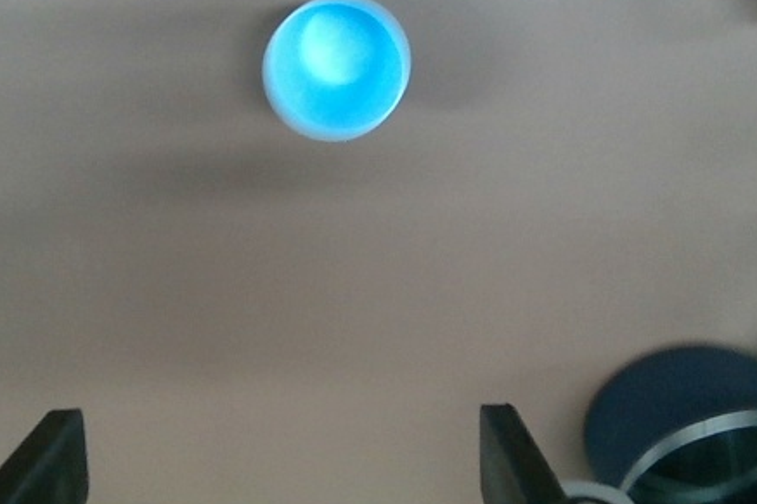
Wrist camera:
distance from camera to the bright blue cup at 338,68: 0.412 m.
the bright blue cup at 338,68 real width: 0.088 m.
